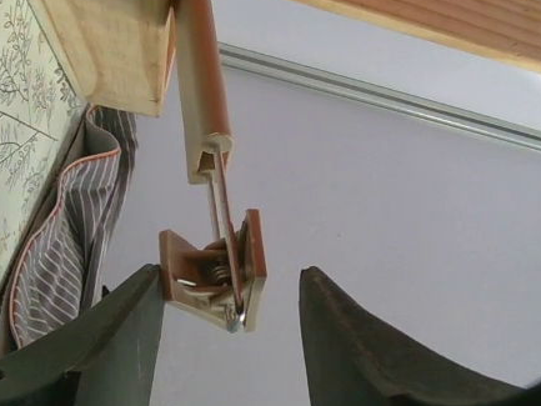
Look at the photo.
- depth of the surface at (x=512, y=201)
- 1.011m
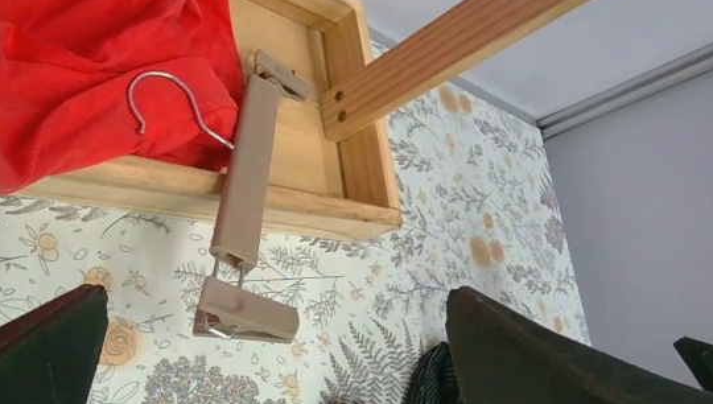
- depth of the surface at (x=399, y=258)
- 0.570m
